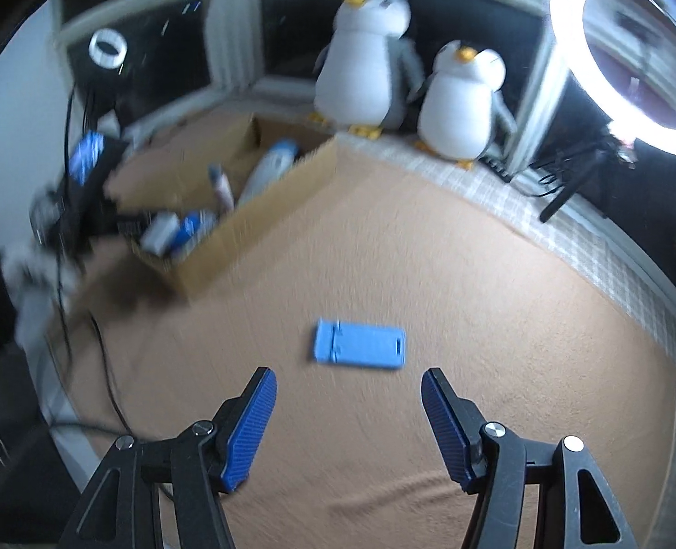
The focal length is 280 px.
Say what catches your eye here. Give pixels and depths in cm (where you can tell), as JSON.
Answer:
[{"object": "ring light", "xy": [642, 67]}, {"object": "box", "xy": [273, 200], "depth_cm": 28.7}]

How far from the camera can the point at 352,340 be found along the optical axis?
240 millimetres

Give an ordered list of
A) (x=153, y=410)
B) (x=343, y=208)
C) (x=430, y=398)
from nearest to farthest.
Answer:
(x=430, y=398) → (x=153, y=410) → (x=343, y=208)

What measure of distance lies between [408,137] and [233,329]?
435 millimetres

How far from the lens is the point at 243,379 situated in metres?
0.222

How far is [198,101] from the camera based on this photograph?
596mm

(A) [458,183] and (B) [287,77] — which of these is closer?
(A) [458,183]

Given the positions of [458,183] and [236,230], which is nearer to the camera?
[236,230]

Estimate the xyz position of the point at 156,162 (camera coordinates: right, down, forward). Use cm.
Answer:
(-34.1, -21.9, 43.1)

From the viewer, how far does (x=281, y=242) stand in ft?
1.014

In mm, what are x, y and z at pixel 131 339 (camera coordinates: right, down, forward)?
(-217, 63, 237)

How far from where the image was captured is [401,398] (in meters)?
0.216

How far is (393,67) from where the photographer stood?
368 mm

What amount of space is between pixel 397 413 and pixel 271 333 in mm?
130

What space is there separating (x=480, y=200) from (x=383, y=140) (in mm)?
197

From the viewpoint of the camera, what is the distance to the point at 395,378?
0.226 m

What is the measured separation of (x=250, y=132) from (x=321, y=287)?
293mm

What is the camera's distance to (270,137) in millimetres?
398
